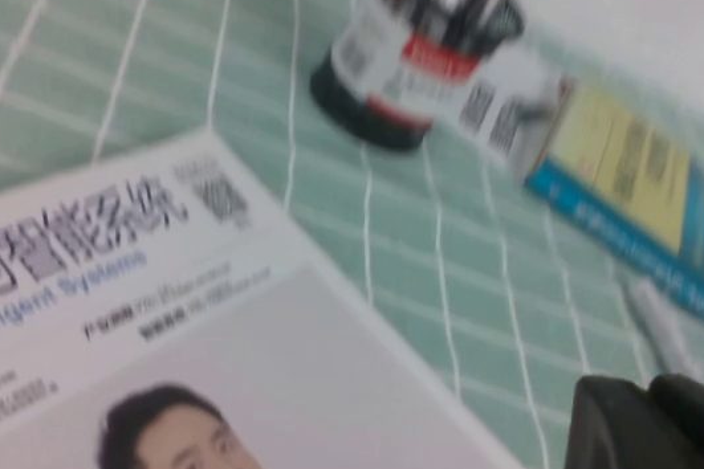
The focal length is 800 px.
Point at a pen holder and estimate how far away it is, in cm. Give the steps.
Position in the image: (407, 56)
Edges: (352, 20), (468, 88)
Apparent span = √((468 - 352)² + (88 - 20)²) = 134 px
Real span ≈ 7.9 cm
Depth = focal length · real span / apparent span = 800 · 7.9 / 134 = 47.2 cm
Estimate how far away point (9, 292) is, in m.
0.286
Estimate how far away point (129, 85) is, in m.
0.409
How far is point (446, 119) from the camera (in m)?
0.557
